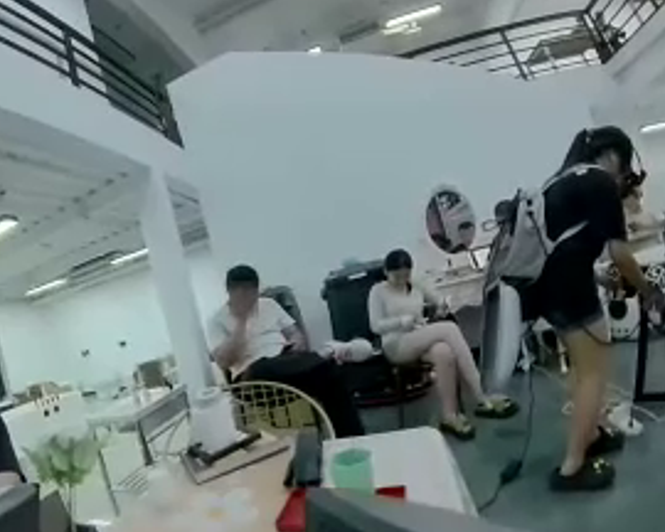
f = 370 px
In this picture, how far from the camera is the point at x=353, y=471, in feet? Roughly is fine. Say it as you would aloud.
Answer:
Two feet.
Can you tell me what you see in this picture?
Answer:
A bright white indoor space with an upper-level railing, where two people sit by a wall and a third person wearing a backpack stands leaning forward on the right.
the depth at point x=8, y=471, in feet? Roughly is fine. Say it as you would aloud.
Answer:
Two feet.
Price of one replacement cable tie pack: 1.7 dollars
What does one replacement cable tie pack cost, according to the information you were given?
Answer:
One replacement cable tie pack costs 1.7 dollars.
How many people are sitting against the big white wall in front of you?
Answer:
Two people
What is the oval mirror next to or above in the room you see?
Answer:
The oval mirror is above a white table against the wall.
